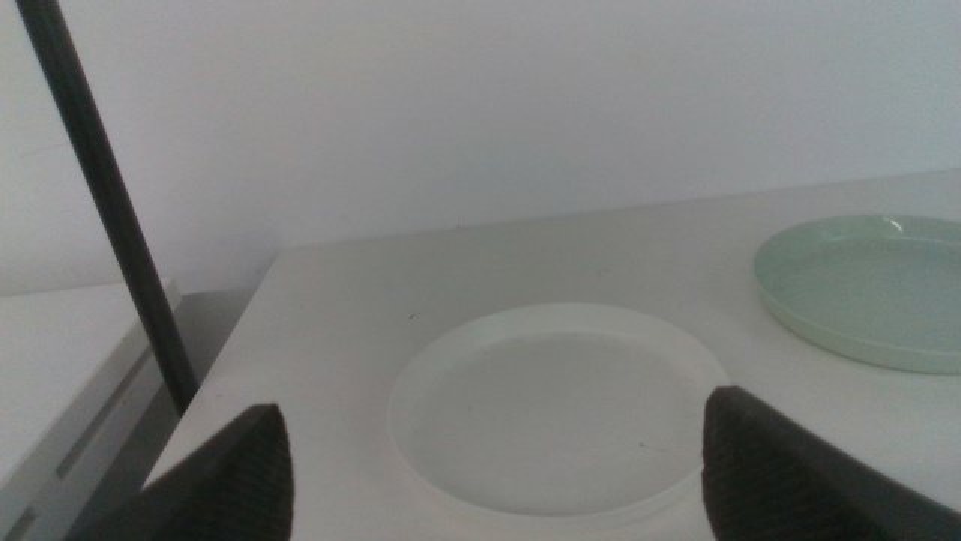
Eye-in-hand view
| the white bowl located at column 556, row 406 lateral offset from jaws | Right by 0.04 metres |
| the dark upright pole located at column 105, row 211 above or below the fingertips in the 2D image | Above |
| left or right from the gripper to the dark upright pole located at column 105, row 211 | Left |
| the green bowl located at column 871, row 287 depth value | 0.46 metres |
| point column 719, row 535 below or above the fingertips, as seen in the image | Below |
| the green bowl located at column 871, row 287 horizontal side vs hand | Right |
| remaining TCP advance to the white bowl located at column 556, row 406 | 0.22 metres |
